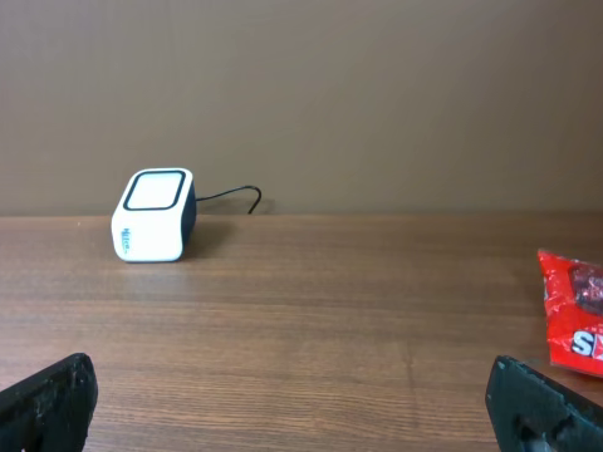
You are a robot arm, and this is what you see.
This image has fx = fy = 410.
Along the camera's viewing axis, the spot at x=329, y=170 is 618mm out.
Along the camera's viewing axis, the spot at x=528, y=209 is 627mm out.
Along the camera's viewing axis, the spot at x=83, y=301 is 442mm out.
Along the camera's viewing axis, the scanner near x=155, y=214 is 504mm out.
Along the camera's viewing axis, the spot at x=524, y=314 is 400mm out.
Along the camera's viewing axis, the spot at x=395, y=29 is 529mm out.
